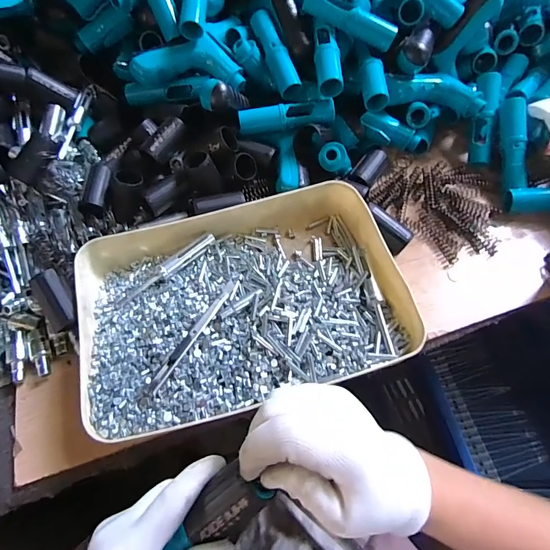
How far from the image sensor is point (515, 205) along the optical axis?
1.594 feet

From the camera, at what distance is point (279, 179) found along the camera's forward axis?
47.4 centimetres

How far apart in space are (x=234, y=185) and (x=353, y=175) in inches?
6.22

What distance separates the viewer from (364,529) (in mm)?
231

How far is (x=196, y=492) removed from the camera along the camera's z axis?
258 millimetres

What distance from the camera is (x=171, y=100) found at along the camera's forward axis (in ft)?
1.725

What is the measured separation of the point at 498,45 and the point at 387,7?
17.5 cm

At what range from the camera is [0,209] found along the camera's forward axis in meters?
0.449

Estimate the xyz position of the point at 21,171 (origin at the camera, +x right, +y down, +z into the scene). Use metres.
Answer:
(-0.302, -0.123, 0.443)

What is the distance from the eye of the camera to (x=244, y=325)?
38.5 cm

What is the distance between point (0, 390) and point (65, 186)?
244 mm

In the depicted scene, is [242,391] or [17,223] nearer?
[242,391]

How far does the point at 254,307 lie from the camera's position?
1.276 ft

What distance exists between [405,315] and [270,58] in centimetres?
36.3

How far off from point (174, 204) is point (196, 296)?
0.124 meters

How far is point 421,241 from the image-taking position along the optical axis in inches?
19.03

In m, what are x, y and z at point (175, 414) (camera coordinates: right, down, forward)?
(-0.088, 0.123, 0.338)

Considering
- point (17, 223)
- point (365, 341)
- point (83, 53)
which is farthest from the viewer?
point (83, 53)

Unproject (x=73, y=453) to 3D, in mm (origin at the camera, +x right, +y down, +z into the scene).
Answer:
(-193, 171, 365)

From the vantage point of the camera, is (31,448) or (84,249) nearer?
(31,448)

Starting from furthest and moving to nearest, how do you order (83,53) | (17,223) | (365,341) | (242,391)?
(83,53) → (17,223) → (365,341) → (242,391)

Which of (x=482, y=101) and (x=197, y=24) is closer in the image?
(x=197, y=24)

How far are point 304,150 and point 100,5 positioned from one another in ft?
1.093
